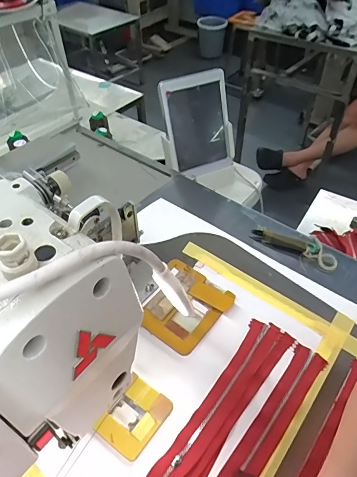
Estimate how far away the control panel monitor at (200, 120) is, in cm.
81.6
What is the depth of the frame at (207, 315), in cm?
50.2
